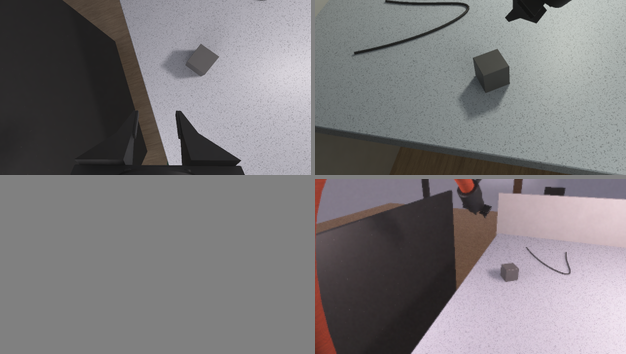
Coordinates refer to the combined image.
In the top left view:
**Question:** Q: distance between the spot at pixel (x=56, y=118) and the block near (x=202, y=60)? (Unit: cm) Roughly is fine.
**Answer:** I get 51 cm.

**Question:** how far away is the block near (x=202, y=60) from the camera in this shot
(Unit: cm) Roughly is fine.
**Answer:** 33 cm or so.

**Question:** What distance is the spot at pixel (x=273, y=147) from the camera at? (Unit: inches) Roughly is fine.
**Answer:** Around 14 in.

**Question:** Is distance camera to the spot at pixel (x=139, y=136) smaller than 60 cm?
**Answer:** no

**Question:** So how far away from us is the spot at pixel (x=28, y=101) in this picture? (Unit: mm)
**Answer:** That's 387 mm.

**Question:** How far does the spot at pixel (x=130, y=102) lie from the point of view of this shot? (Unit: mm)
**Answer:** I'd say 1205 mm.

